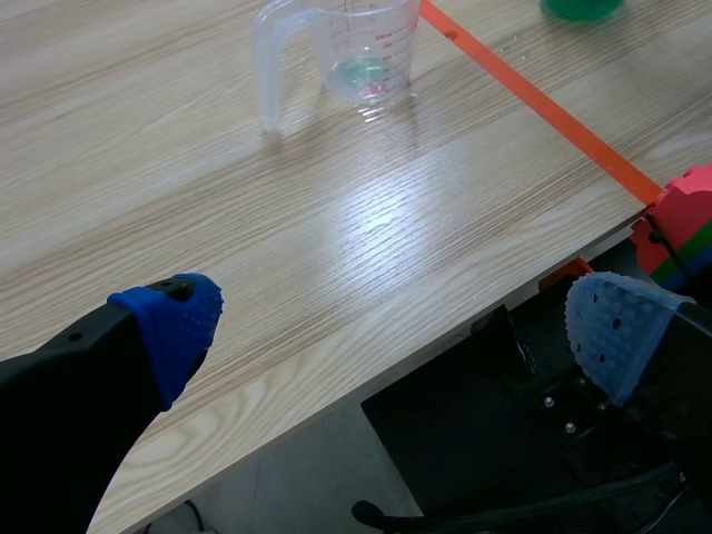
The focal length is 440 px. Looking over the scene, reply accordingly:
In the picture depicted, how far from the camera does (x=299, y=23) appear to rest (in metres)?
0.294

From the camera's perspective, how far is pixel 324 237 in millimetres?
303

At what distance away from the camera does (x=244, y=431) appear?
24.8 centimetres

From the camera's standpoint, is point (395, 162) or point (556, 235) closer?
point (556, 235)

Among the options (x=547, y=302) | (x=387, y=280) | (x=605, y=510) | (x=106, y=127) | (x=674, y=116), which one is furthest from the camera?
(x=547, y=302)

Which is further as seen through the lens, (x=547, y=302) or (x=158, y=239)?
(x=547, y=302)

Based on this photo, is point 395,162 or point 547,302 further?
point 547,302

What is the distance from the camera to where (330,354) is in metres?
0.265

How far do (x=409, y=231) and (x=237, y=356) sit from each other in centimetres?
13.9

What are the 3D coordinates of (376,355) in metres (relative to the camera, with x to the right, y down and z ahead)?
(0.010, 0.048, 0.263)

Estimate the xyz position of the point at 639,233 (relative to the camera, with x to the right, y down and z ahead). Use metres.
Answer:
(0.196, -0.030, 0.304)

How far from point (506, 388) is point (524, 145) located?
0.259 metres

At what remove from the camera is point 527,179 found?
31.5cm

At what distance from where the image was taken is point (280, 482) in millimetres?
904

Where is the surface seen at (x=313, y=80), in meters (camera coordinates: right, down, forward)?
(-0.040, -0.170, 0.379)

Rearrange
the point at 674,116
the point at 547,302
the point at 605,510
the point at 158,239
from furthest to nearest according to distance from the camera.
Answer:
the point at 547,302 > the point at 605,510 > the point at 674,116 > the point at 158,239

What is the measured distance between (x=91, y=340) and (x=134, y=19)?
49.5 cm

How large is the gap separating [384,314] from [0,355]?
0.248 m

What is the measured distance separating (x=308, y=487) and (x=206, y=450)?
28.98 inches

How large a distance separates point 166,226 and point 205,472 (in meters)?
0.173

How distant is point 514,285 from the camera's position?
278 mm

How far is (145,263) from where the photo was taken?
30.3 centimetres

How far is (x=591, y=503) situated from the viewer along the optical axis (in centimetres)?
38.5
